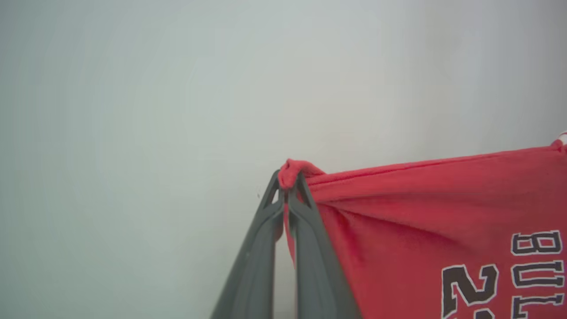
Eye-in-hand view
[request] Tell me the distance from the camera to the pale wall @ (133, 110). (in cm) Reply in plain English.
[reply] The pale wall @ (133, 110) is at a depth of 30.5 centimetres.
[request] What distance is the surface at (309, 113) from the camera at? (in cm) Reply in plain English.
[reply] As far as I can tell, the surface at (309, 113) is 36.4 centimetres from the camera.
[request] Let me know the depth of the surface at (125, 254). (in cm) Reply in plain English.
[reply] From the lens, the surface at (125, 254) is about 36.3 centimetres away.
